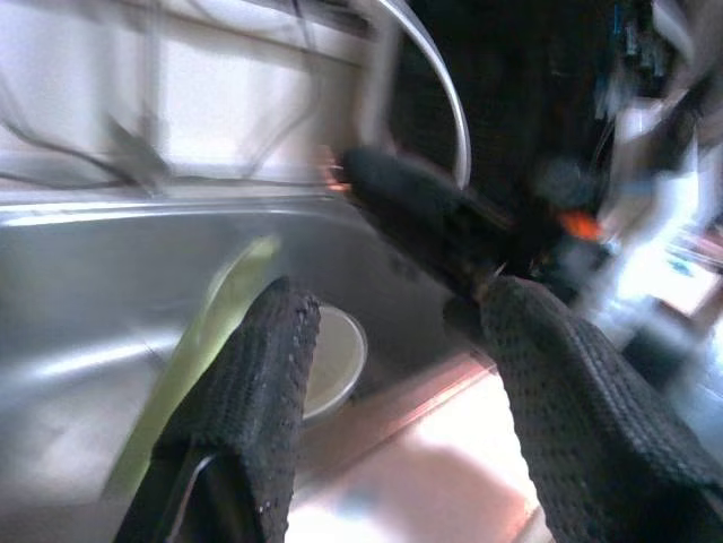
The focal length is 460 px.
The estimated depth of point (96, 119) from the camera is 50.0 cm.
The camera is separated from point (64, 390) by 43.2 cm.
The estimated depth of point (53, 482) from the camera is 36.4 cm.
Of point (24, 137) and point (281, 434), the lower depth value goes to point (281, 434).
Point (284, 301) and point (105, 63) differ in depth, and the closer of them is point (284, 301).
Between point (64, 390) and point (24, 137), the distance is 26.3 cm.
